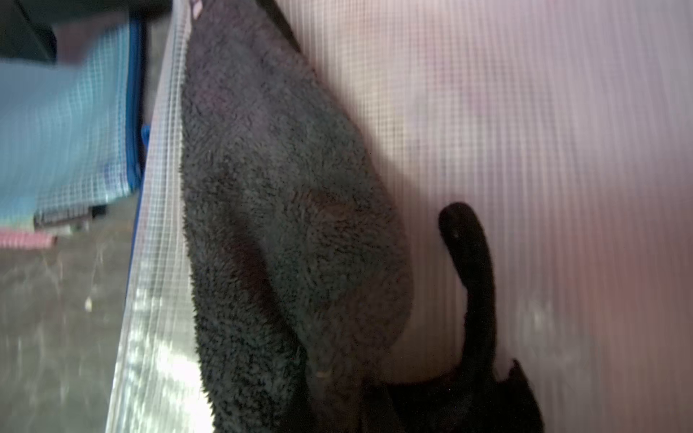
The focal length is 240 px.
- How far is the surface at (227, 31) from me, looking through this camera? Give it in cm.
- It's about 11.6 cm away.
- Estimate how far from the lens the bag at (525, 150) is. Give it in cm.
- 9.6 cm from the camera.
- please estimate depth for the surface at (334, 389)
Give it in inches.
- That's 2.8 in.
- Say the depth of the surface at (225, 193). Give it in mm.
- About 106 mm from the camera.
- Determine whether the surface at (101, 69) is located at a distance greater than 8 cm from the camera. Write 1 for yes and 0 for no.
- 1
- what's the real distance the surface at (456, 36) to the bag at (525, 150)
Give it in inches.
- I'd say 2.1 in.
